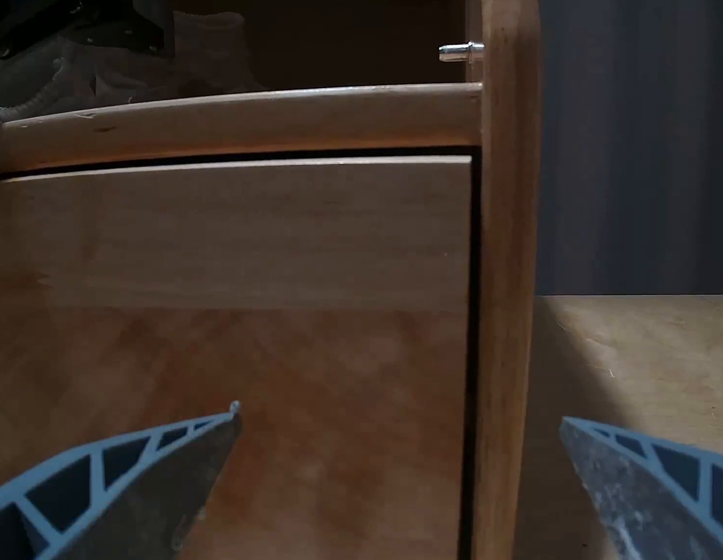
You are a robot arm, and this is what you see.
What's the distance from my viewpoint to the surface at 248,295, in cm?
It's 12.7 cm away.
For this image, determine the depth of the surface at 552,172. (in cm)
Close to 90.0 cm.
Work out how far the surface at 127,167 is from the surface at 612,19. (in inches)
About 39.4 in.
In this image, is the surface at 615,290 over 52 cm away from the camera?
Yes
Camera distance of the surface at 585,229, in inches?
Around 36.1 in.
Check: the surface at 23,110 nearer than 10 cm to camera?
No
